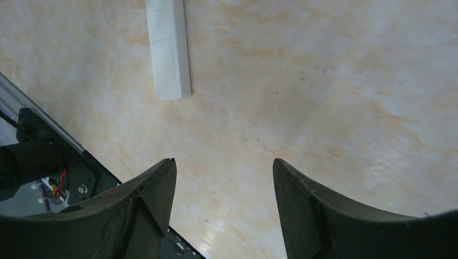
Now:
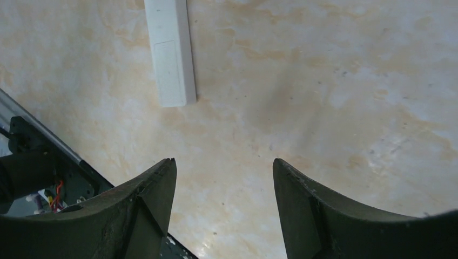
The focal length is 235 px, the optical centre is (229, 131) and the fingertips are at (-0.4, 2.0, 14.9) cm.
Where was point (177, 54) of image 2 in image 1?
[173, 51]
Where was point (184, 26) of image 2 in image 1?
[181, 25]
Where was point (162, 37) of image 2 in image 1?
[161, 35]
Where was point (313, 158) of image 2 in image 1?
[297, 150]
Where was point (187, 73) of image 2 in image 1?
[183, 68]
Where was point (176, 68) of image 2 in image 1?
[173, 63]
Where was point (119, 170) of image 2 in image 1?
[118, 159]
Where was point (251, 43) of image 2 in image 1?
[242, 42]
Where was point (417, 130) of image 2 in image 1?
[389, 123]
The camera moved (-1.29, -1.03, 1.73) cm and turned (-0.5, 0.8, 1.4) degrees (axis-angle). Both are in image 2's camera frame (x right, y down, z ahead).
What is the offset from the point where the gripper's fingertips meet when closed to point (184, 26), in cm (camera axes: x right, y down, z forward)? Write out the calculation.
Same point in image 1: (181, 25)
Lens distortion: small
Corrected for the turn = (181, 25) rotated by (0.5, -0.8, -1.4) degrees = (175, 23)
Shift in x = 175 - 184 = -9 px, too small to triangulate
Depth by eye ~ 22.2 cm
Right of the camera = (x - centre x) * depth / focal length = (184 - 229) * 22.2 / 235 = -4.3 cm
Down from the camera = (y - centre y) * depth / focal length = (26 - 131) * 22.2 / 235 = -9.9 cm
From the fingertips = (right, down, depth) - fingertips = (-4.3, -9.9, 22.2) - (-0.4, 2.0, 14.9) = (-3.9, -11.9, 7.3) cm
Between the fingers? no
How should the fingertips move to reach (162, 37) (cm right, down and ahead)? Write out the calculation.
Same point in image 1: (161, 35)
Lens distortion: small
Corrected for the turn = (161, 35) rotated by (0.5, -0.8, -1.4) degrees = (155, 34)
Shift in x = 155 - 162 = -7 px, too small to triangulate
Depth by eye ~ 21.8 cm
Right of the camera = (x - centre x) * depth / focal length = (162 - 229) * 21.8 / 235 = -6.2 cm
Down from the camera = (y - centre y) * depth / focal length = (37 - 131) * 21.8 / 235 = -8.7 cm
From the fingertips = (right, down, depth) - fingertips = (-6.2, -8.7, 21.8) - (-0.4, 2.0, 14.9) = (-5.8, -10.7, 6.9) cm
Between the fingers? no
